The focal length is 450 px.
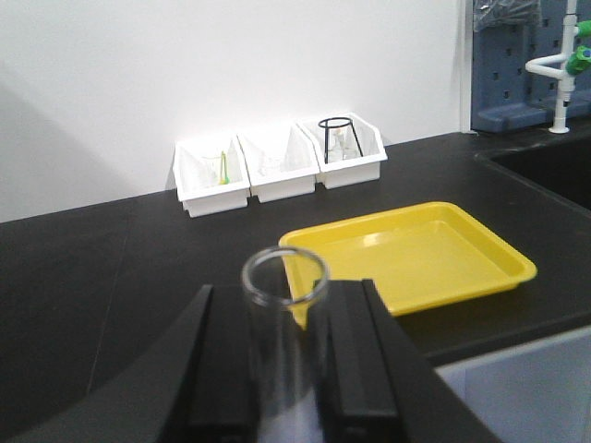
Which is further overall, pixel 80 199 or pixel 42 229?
pixel 80 199

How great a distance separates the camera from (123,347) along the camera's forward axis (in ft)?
2.110

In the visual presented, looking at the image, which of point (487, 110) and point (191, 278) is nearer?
point (191, 278)

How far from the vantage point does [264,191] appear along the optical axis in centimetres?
100.6

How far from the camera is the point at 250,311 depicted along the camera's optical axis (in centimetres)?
10.5

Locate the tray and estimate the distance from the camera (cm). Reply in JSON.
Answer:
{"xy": [415, 254], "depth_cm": 75.2}

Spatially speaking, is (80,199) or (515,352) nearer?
(515,352)

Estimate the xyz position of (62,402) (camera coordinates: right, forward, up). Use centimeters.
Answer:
(-27.6, 56.3, -24.6)

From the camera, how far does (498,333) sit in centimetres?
57.4

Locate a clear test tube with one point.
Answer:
(285,314)

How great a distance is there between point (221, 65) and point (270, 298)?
1.059 meters

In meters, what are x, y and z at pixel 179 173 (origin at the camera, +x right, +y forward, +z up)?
(-0.232, 0.983, 0.061)

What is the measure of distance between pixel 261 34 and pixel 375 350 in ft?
3.538

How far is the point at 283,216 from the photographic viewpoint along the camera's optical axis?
943 mm

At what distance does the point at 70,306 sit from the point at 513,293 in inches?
26.75

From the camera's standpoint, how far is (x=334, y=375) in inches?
3.53

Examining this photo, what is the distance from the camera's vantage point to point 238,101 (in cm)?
113.1

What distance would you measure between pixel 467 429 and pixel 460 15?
1.265m

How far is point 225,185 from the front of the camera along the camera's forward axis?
38.12 inches
